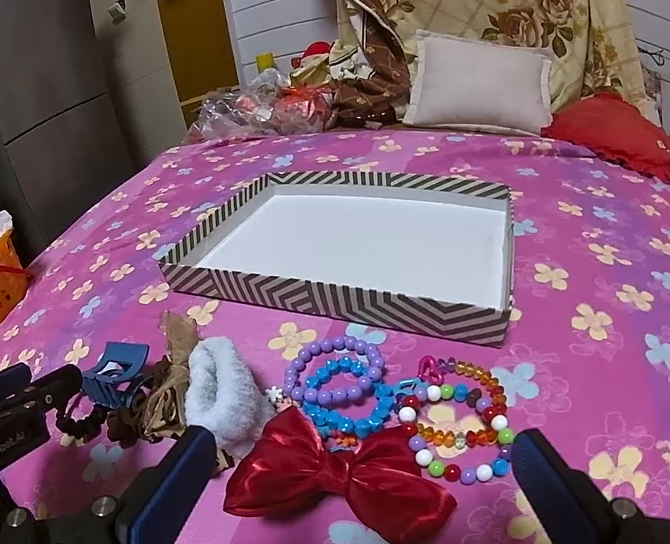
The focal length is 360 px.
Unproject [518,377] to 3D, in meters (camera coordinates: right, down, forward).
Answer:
(0.124, 0.068, 0.211)

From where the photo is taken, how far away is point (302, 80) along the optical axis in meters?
1.061

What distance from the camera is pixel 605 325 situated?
0.230m

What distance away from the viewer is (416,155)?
0.539 meters

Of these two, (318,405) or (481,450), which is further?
(318,405)

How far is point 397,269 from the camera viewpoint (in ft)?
1.075

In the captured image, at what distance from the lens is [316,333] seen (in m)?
0.278

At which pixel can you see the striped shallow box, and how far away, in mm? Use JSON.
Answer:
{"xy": [342, 302], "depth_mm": 267}

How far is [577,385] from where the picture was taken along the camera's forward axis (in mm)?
194

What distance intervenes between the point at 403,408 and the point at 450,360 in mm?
54

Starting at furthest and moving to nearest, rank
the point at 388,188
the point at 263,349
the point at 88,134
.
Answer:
the point at 88,134, the point at 388,188, the point at 263,349

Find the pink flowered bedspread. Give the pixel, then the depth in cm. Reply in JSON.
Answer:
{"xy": [641, 337], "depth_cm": 21.2}

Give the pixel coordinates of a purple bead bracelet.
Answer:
(333, 369)

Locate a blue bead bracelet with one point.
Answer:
(348,401)

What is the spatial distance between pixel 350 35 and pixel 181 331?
3.621ft

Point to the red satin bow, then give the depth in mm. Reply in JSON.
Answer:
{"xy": [342, 474], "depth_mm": 152}

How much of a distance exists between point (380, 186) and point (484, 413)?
0.324 m

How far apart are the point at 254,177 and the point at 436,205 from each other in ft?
1.142

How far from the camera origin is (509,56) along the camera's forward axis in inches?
32.94

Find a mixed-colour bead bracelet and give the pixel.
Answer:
[459,430]

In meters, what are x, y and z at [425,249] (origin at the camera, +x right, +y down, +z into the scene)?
(0.088, -0.024, 0.347)

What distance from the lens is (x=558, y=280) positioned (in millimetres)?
283

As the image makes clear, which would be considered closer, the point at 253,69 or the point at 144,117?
the point at 253,69
